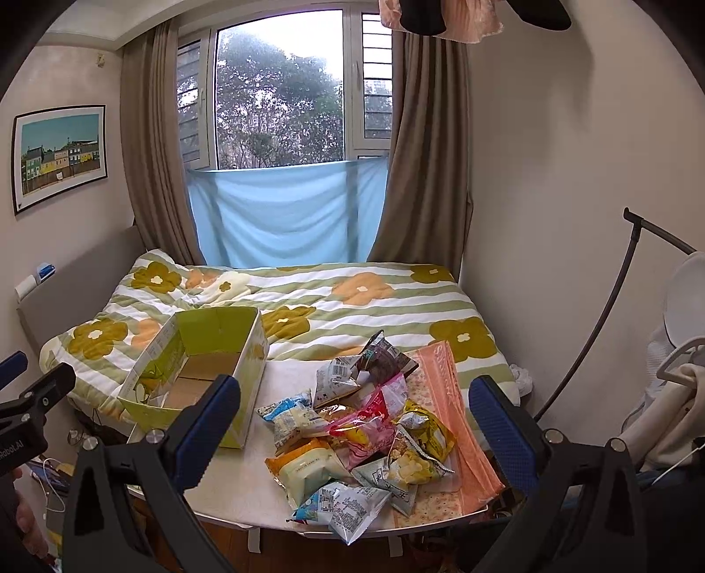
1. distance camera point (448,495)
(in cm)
31.4 cm
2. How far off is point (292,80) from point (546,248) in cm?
159.5 cm
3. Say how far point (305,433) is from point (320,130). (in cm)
156.6 cm
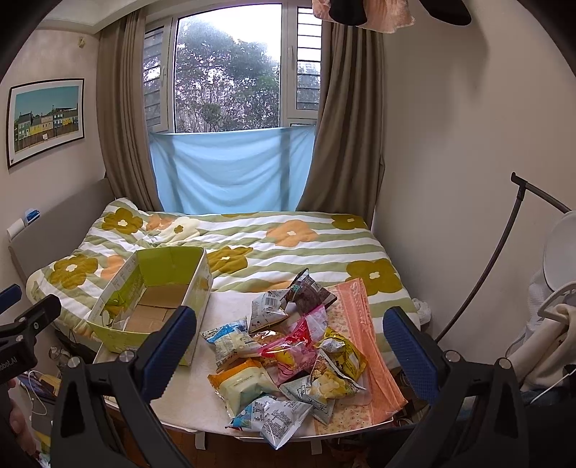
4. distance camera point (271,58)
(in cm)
116.8 cm
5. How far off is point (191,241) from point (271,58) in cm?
137.5 cm
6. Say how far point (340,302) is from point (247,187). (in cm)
126.0 cm
